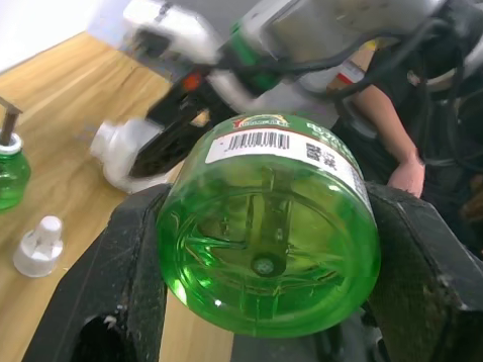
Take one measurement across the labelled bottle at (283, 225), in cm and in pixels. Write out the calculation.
Actual span ≈ 4.3 cm
Edges: (158, 232), (375, 220)
Span in pixels = √((375 - 158)² + (232 - 220)²) = 217 px
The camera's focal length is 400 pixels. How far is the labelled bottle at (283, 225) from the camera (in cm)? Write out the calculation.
Depth = focal length · actual span / span in pixels = 400 · 4.3 / 217 = 7.9 cm
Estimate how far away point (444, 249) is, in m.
0.07
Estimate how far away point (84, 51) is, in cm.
51.0
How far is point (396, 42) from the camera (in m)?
0.26
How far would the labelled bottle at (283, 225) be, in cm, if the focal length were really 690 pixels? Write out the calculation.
Depth = focal length · actual span / span in pixels = 690 · 4.3 / 217 = 13.7 cm
